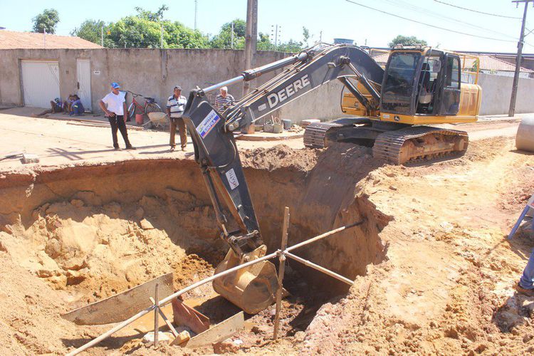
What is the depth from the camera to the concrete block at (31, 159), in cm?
825.8
